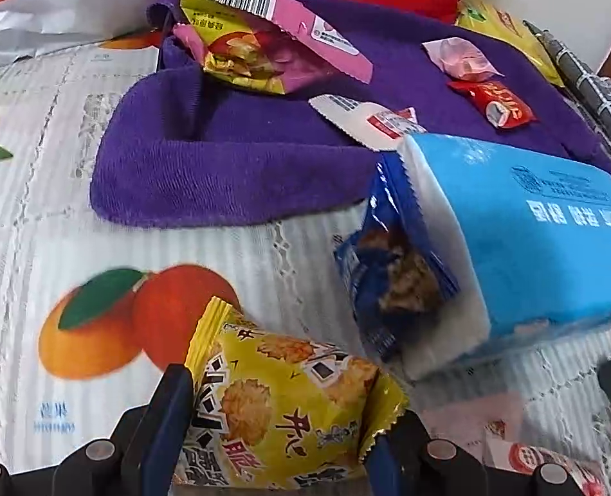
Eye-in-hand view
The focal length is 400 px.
How do the blue tissue pack at column 547, row 246 and the yellow-pink packet at column 270, row 47 compare, which is closer to the camera?
(A) the blue tissue pack
(B) the yellow-pink packet
(A)
What's nearer the camera in this picture, the red candy at column 501, row 105 or the blue snack packet at column 395, row 272?
(A) the red candy
(B) the blue snack packet
(B)
From where the camera sits, does the pink candy at column 460, row 60 lie nearer than pixel column 521, row 222?
(A) Yes
(B) No
(B)
Between the purple towel at column 212, row 162 and the yellow snack packet at column 283, row 419, what's closest to the camera?
(A) the yellow snack packet
(B) the purple towel
(A)
what is distance of pixel column 307, row 262 to the camera
(A) 3.6 cm
(B) 1.6 cm
(C) 7.9 cm
(D) 17.2 cm
(D)
What depth would a depth sensor at the camera report for pixel column 456, row 80?
(A) 30.4 cm
(B) 3.4 cm
(C) 7.1 cm
(D) 14.7 cm
(A)
Pixel column 590, row 137 is further than pixel column 592, row 308 by how much?
(A) 29.8 cm
(B) 13.7 cm
(B)
